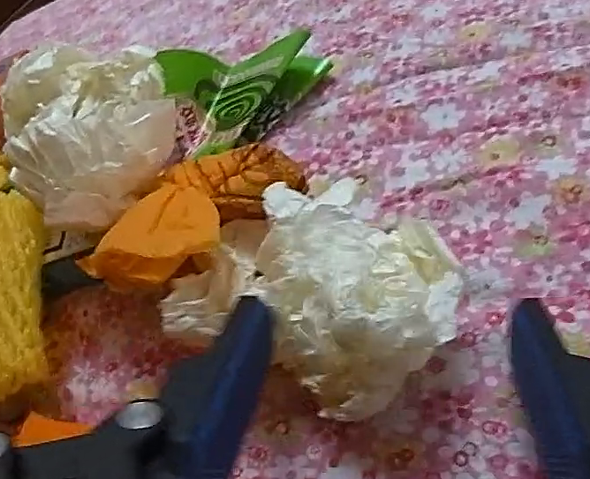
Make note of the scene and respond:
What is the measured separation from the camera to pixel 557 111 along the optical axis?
158mm

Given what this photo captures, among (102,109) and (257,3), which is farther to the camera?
(257,3)

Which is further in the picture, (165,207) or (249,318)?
(165,207)

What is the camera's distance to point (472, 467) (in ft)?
0.373

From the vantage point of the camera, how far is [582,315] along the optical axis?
12.1cm

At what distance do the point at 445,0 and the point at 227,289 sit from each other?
16.4cm

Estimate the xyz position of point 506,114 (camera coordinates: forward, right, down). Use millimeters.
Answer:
(165, 68, -40)

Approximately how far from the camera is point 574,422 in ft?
0.239

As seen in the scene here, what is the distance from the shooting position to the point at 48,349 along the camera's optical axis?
19.0 centimetres

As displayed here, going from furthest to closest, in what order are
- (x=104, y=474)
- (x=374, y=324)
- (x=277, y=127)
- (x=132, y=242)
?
(x=277, y=127)
(x=132, y=242)
(x=374, y=324)
(x=104, y=474)

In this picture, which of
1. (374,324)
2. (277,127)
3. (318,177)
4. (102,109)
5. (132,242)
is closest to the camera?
(374,324)

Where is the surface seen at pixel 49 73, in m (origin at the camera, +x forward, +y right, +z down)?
(0.161, -0.082, -0.050)

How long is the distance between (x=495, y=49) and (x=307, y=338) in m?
0.136

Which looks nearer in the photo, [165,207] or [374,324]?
[374,324]

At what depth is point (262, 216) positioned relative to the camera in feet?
0.482

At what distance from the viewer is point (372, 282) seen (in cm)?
10.9

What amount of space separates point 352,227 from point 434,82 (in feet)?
0.311

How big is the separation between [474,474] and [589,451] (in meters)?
0.050

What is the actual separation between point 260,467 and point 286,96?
0.136 m

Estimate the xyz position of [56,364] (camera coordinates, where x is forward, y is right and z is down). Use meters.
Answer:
(0.183, -0.088, 0.047)

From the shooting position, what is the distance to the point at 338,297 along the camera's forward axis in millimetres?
109

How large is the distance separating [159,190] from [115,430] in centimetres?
8.2

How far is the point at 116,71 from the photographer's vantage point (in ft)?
0.535
